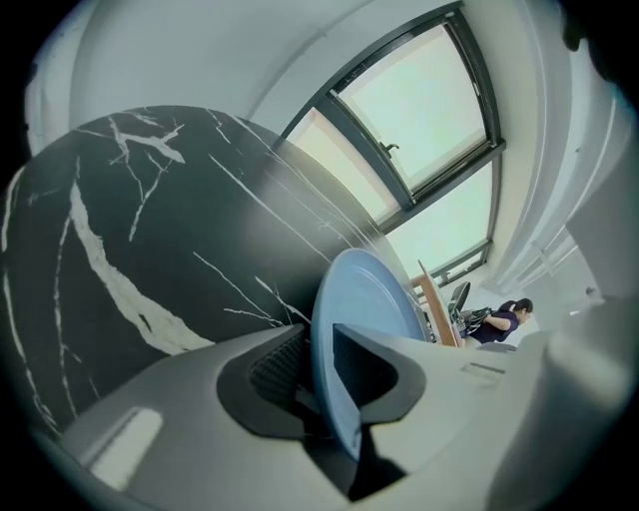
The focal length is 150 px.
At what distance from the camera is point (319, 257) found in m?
0.18

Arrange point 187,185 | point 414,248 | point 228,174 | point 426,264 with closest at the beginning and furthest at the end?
point 187,185 → point 228,174 → point 414,248 → point 426,264

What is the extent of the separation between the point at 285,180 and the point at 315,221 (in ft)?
0.28

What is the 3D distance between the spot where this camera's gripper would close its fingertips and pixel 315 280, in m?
0.05

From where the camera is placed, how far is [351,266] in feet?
0.54

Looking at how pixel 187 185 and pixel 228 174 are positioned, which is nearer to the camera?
pixel 187 185

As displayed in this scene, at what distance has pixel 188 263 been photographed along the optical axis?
0.261ft

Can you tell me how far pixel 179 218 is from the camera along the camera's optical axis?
8.6cm

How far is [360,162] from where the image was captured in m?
0.74

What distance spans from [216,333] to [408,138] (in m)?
1.06

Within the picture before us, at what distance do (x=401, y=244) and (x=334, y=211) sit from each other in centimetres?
129.5

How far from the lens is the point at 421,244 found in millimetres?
1382

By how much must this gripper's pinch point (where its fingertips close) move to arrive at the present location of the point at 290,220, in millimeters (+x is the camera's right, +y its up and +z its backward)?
(-42, 94, -72)

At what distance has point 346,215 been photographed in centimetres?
35.0

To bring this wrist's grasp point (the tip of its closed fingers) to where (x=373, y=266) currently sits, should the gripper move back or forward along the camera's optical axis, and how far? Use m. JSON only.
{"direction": "forward", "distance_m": 0.086}

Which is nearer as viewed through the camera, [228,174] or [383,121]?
[228,174]

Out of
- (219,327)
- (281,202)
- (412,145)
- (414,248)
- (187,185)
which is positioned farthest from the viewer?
(414,248)

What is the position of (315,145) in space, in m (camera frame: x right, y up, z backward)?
(-0.015, 0.542, -0.664)

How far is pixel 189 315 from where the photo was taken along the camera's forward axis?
0.218 ft

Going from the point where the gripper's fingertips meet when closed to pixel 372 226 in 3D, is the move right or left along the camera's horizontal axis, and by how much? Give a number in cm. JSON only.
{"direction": "right", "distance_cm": 18.0}

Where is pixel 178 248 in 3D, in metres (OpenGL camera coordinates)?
(-0.092, 0.003, -0.078)

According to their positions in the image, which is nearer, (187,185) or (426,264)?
(187,185)

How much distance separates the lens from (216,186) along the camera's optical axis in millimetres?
124

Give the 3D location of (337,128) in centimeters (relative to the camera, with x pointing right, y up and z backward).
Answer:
(9.1, 57.1, -57.2)

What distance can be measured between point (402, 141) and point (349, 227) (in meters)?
0.78

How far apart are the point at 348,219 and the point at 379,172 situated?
0.62 metres

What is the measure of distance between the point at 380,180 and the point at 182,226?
0.97 m
